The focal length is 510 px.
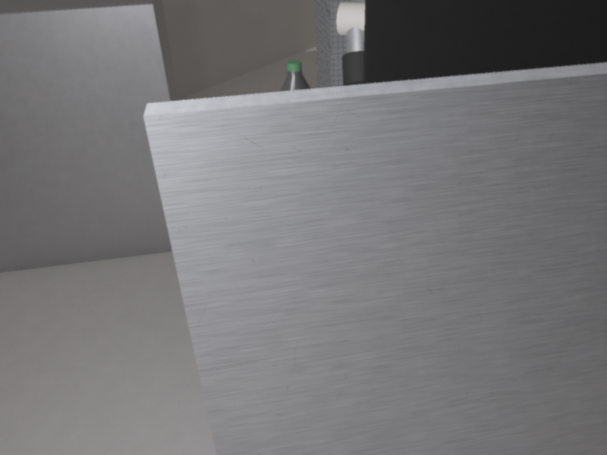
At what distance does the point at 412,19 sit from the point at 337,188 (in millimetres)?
583

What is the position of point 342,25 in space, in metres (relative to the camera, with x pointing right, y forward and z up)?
(0.079, 1.034, 0.410)

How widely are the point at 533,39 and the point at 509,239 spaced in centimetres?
69.3

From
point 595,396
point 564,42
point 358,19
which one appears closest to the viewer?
point 595,396

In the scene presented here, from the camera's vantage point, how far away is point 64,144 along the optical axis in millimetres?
1908

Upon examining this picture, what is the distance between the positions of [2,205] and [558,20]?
1.979 m

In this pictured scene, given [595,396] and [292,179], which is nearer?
[292,179]

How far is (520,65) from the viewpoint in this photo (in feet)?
2.968

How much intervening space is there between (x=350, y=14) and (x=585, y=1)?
42.1 cm

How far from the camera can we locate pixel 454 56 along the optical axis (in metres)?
0.842

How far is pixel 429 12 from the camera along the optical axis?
2.576 ft

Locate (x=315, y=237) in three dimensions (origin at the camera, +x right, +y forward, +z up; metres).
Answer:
(0.007, 0.315, -0.006)

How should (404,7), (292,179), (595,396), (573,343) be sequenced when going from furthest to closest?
(404,7), (595,396), (573,343), (292,179)

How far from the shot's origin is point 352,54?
1.024m

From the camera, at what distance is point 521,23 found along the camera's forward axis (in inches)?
33.92

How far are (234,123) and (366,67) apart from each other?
57.1 centimetres

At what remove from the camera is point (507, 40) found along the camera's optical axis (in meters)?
0.868

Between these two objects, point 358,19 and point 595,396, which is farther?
point 358,19

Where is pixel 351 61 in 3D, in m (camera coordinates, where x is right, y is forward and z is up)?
(0.097, 1.027, 0.334)

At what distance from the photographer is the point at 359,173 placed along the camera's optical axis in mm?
296

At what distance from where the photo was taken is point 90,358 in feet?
5.624

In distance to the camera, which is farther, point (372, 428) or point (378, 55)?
point (378, 55)

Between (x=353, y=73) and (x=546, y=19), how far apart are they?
0.354m
